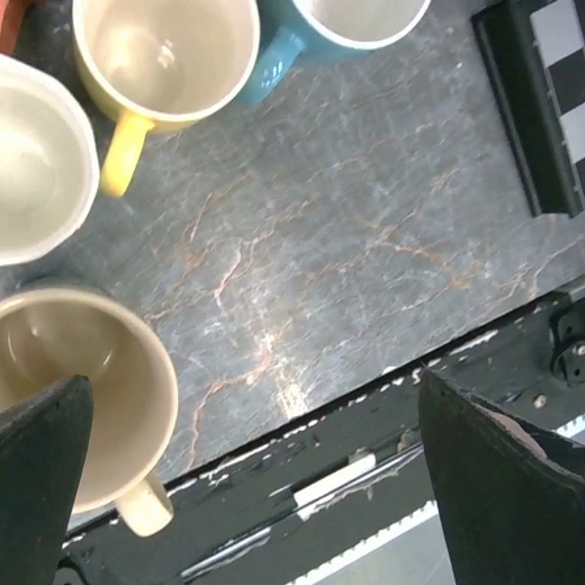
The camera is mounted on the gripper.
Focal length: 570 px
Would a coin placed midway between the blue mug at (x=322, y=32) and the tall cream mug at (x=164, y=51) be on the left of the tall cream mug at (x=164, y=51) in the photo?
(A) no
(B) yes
A
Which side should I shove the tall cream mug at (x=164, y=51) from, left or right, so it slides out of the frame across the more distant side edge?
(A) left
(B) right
A
